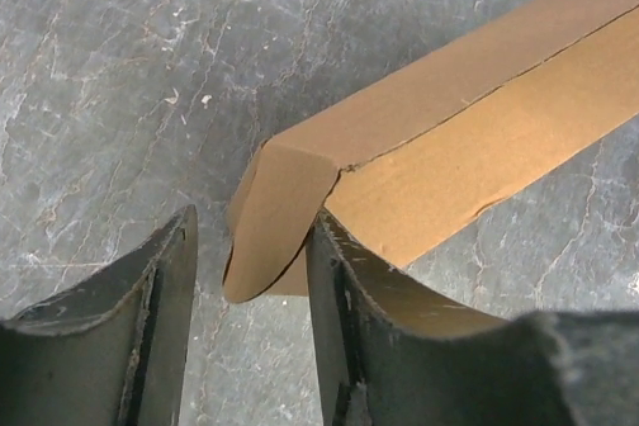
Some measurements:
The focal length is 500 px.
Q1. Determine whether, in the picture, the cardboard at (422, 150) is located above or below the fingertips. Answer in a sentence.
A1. In the picture, the cardboard at (422, 150) is above the fingertips.

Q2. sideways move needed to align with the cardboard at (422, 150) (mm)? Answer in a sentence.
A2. Laterally, the cardboard at (422, 150) lies away from the gripper tips by 60 millimeters right.

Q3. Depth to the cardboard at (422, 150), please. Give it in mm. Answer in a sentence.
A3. The cardboard at (422, 150) lies at roughly 173 millimeters from the camera.

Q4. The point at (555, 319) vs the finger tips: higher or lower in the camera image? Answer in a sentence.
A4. In the camera image, the point at (555, 319) appears lower than the finger tips.

